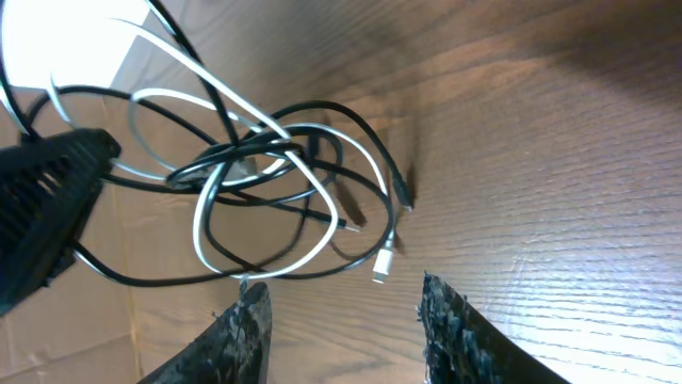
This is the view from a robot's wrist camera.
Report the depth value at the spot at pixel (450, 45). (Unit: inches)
8.5 in
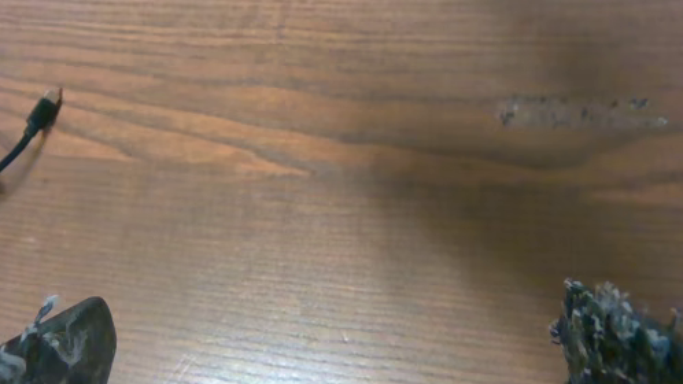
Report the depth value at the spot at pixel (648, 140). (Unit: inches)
8.9 in
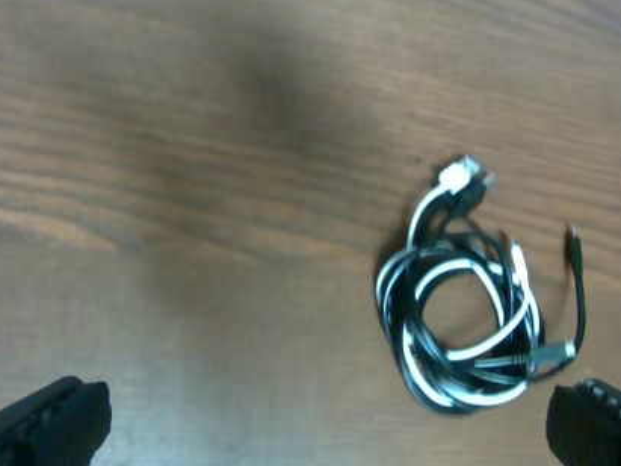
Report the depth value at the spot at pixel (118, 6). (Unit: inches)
11.7 in
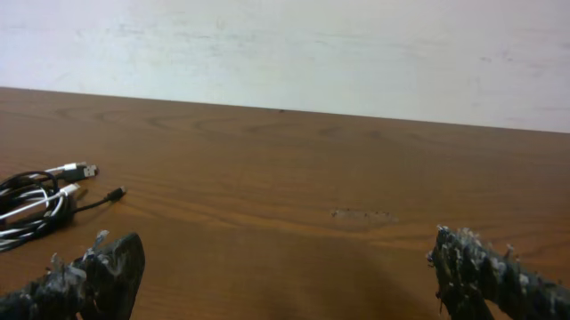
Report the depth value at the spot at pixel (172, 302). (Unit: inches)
9.8 in
